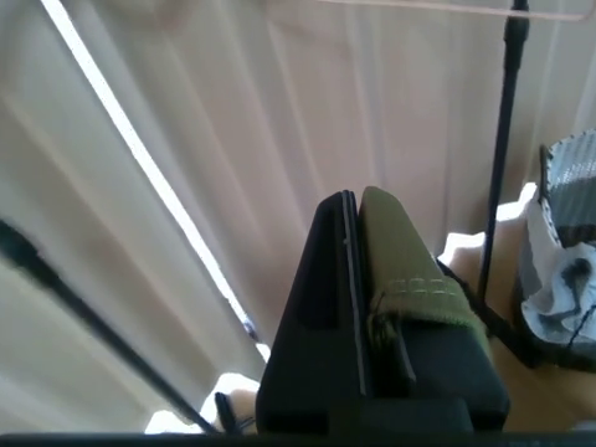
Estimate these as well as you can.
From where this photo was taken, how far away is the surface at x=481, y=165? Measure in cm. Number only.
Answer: 106.2
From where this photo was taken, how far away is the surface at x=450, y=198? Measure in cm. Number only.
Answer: 108.9
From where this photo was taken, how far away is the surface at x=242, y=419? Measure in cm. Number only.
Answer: 110.7
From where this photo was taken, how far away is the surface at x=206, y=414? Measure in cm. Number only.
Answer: 112.7
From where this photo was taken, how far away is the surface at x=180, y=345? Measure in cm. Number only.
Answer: 99.2
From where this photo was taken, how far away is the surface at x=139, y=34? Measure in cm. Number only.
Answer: 56.2
